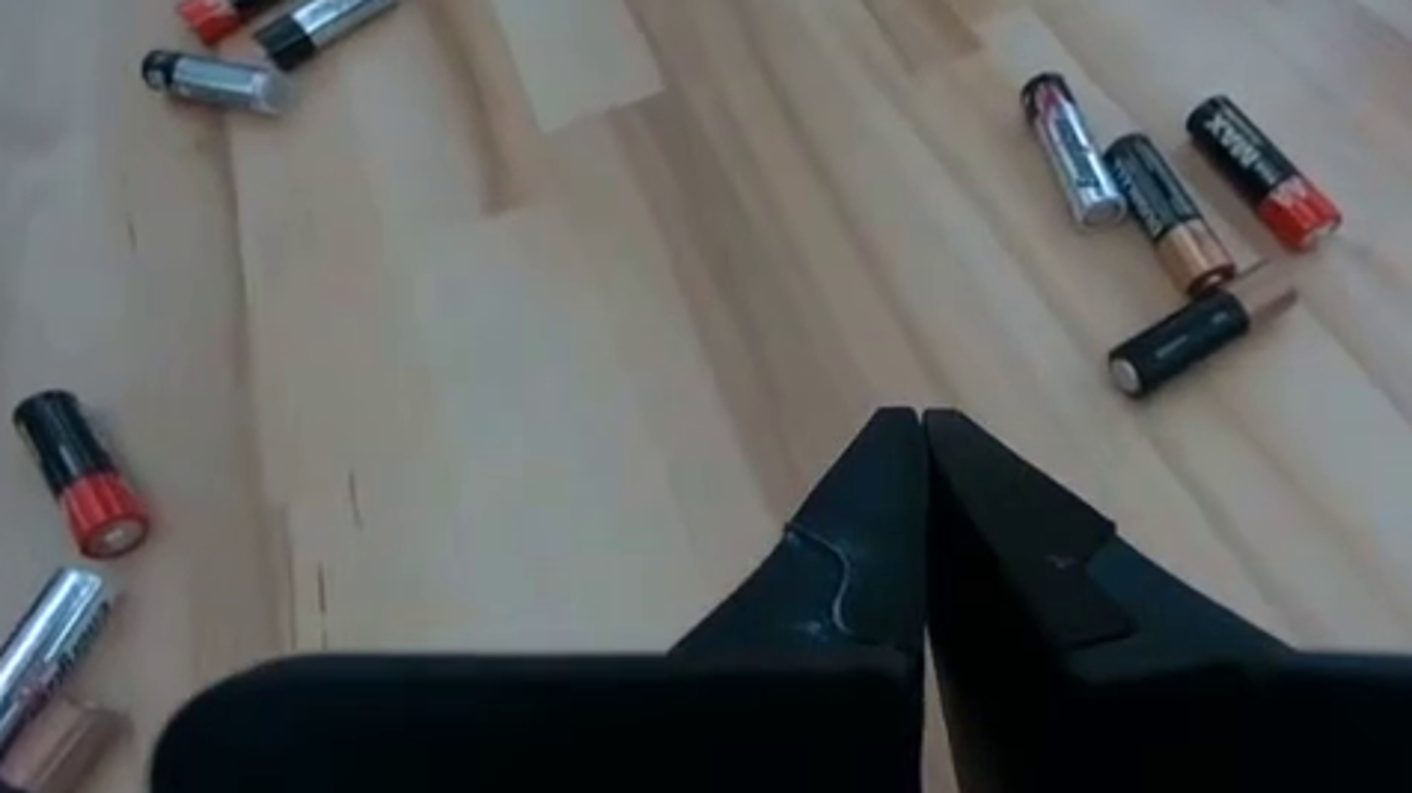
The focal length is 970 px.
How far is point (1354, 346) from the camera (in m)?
0.236
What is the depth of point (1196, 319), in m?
0.229
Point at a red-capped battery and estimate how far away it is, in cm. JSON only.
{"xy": [90, 491], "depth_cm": 22.5}
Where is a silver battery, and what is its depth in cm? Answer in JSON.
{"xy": [236, 87], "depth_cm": 30.6}
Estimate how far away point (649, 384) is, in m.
0.244
